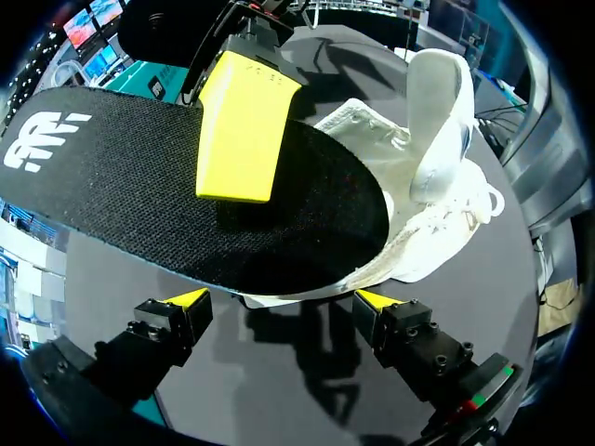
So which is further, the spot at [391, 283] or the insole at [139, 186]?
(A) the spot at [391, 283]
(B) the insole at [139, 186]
A
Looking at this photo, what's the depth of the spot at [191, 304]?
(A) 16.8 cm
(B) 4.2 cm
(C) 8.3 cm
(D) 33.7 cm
C
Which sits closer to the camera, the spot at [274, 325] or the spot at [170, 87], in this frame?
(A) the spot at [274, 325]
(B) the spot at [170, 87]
A
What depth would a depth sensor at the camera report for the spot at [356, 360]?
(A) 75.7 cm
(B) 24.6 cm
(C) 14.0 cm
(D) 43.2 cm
C
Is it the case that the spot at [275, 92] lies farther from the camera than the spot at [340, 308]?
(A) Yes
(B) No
B
